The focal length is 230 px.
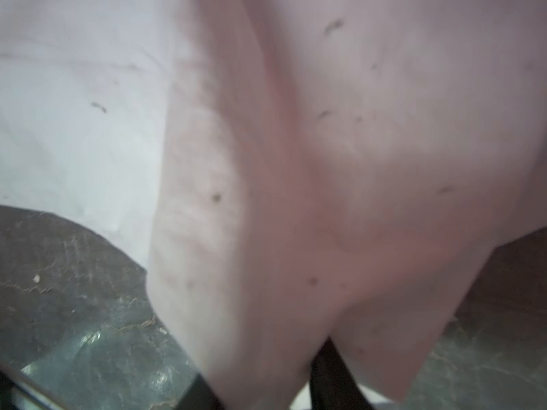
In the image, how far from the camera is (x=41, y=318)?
0.22 m

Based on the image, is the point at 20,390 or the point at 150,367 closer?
the point at 150,367

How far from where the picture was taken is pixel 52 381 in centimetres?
22.8

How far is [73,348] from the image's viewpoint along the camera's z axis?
0.21 metres

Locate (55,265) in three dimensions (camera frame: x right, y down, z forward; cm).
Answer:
(-19.6, 5.1, 20.3)

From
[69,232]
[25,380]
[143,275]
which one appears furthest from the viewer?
[25,380]

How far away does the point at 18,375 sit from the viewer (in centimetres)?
24.9

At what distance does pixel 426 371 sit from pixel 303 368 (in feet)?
0.29

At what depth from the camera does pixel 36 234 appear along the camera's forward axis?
0.21 m

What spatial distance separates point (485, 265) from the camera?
10.3cm

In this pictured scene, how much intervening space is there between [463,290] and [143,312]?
0.660ft

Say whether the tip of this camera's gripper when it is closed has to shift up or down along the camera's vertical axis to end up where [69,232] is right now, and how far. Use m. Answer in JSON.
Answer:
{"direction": "up", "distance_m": 0.027}

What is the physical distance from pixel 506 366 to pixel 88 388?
0.31m

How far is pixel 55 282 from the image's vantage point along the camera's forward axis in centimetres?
20.6

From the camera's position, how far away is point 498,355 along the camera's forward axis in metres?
0.11

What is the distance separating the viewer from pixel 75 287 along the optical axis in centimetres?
19.8

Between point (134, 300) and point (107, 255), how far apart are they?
0.130 feet

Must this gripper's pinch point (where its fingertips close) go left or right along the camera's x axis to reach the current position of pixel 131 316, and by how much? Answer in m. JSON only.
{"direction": "left", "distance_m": 0.108}

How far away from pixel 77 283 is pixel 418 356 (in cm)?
25.4

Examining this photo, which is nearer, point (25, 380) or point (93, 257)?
point (93, 257)

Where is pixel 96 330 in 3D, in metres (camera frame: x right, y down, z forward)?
(-0.152, 0.100, 0.196)

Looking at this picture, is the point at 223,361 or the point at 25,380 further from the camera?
the point at 25,380

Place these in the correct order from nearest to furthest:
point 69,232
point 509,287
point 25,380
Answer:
1. point 509,287
2. point 69,232
3. point 25,380

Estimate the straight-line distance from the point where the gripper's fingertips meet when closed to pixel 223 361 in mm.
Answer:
57

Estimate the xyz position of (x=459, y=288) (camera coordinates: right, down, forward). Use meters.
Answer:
(0.085, 0.035, 0.107)

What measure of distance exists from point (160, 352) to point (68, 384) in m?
0.13

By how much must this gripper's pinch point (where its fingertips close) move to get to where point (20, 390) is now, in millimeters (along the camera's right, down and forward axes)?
(-278, 144, 157)
